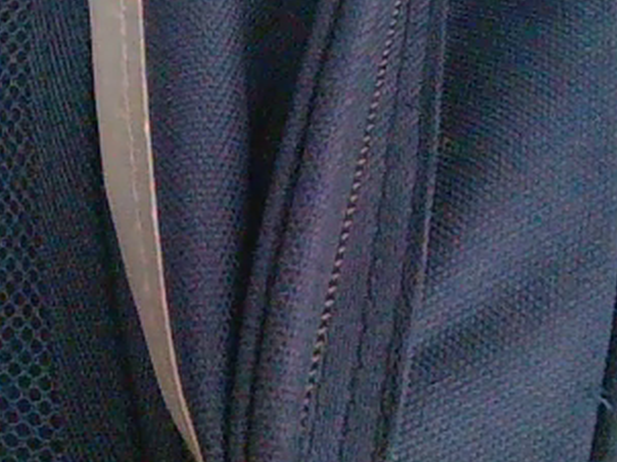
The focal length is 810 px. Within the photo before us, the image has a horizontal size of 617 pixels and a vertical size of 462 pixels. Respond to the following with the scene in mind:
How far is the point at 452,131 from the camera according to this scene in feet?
0.382

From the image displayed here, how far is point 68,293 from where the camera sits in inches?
4.22

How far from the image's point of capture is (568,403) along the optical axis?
0.404ft

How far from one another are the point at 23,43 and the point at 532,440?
0.318 ft

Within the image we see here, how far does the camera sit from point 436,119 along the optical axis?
0.114 m

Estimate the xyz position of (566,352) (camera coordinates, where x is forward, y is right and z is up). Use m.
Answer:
(0.122, 0.038, -0.018)

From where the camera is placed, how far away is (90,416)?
0.336 feet

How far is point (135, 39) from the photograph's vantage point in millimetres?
93

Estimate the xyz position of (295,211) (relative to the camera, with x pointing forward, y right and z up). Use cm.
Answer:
(8.6, -0.2, 0.2)

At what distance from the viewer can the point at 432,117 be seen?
0.112 metres

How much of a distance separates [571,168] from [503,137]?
0.038 ft

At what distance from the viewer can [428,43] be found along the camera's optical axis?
11.4cm

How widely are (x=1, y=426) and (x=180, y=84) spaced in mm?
52

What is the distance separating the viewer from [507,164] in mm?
118

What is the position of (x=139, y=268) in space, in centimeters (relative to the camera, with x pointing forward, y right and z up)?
(9.0, -1.9, -0.4)

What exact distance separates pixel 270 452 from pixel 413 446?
0.116ft

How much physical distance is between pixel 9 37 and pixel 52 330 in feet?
0.154

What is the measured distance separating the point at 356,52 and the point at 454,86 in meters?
0.032

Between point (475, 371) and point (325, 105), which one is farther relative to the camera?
point (475, 371)
